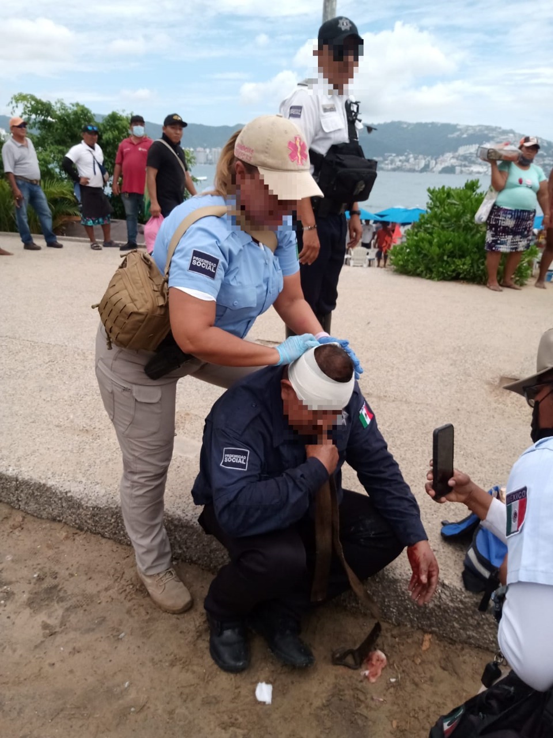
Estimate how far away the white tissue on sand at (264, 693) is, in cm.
201.4
